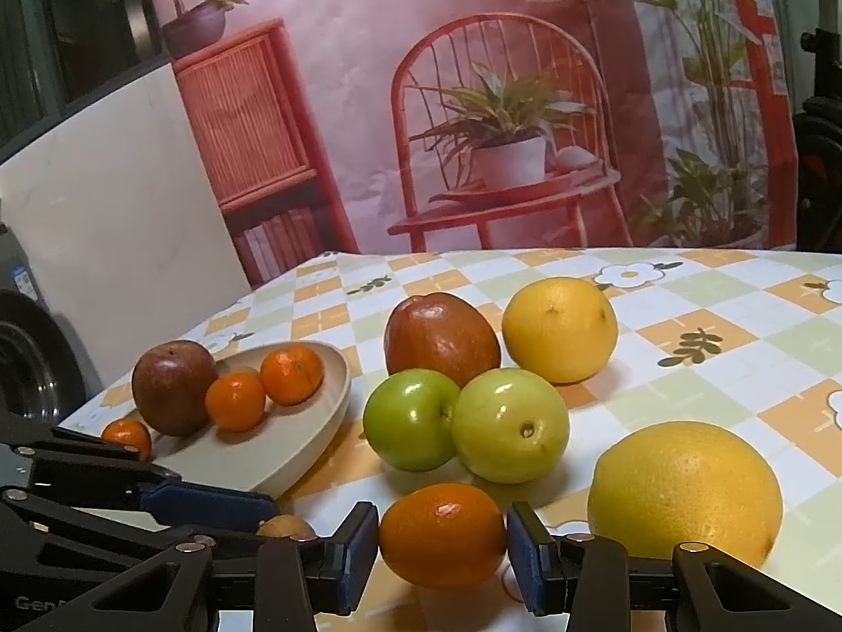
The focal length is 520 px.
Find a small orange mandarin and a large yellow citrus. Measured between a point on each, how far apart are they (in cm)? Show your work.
Small orange mandarin: at (443, 536), depth ≈ 13.9 cm
Large yellow citrus: at (687, 498), depth ≈ 12.3 cm
Offset in the image plane ≈ 6.4 cm
Depth offset = 13.9 - 12.3 = 1.6 cm
Straight-line distance = √(offset in the image plane² + depth offset²) = √(6.4² + 1.6²) = 6.6 cm
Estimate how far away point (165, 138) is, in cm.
98.5
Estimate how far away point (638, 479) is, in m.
0.14
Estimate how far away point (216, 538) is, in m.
0.15
